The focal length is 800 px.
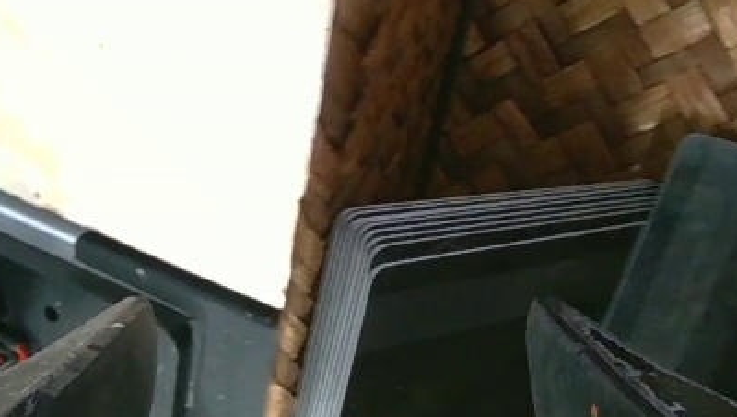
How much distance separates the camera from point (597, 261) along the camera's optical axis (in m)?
0.176

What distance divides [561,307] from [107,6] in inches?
6.20

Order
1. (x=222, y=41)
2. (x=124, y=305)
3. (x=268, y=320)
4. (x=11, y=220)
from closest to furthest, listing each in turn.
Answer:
(x=124, y=305) < (x=222, y=41) < (x=268, y=320) < (x=11, y=220)

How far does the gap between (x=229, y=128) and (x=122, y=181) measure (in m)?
0.046

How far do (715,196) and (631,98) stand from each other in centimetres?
2.8

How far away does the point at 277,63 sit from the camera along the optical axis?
21.2 cm

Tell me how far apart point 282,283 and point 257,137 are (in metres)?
0.045

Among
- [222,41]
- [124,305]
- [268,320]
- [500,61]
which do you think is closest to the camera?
[124,305]

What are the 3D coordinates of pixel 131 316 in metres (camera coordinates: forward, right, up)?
(0.129, -0.038, -0.017)

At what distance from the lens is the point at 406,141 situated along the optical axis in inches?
6.99

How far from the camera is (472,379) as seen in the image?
0.172 meters

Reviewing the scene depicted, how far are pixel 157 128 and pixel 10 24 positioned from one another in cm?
5.8

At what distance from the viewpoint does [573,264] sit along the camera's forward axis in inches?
6.73

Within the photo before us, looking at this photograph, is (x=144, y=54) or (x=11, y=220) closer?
(x=144, y=54)

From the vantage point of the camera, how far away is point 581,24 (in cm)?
17.7

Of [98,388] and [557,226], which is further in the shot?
[557,226]

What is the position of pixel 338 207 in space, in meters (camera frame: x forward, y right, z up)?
(0.137, -0.005, 0.000)

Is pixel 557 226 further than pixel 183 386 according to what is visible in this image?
No

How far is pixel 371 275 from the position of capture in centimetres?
13.7

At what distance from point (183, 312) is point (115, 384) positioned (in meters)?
0.138

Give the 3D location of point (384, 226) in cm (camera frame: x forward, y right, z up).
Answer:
(13.9, 0.3, -0.3)

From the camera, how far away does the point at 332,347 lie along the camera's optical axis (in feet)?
0.476

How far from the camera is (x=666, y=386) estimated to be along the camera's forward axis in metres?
0.100
